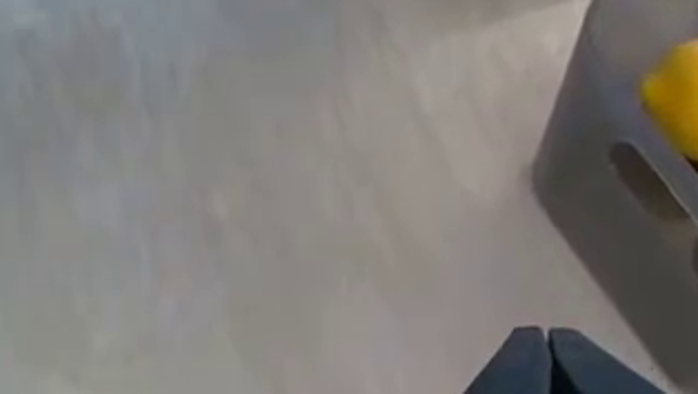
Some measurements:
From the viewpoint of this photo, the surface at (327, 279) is 9.7 in away.
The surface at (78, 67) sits 11.1 in from the camera.
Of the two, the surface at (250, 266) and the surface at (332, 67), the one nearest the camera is the surface at (250, 266).
